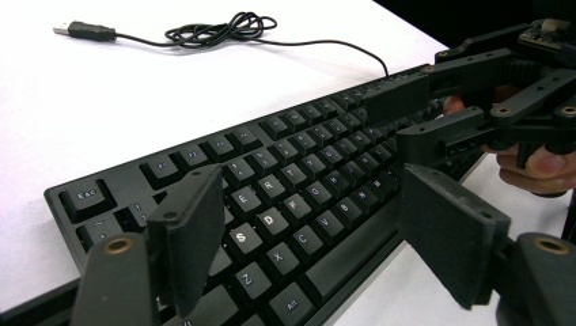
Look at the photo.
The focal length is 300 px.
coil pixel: (224, 27)
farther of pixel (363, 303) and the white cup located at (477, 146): White cup not visible
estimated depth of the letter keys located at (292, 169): 0.19 metres
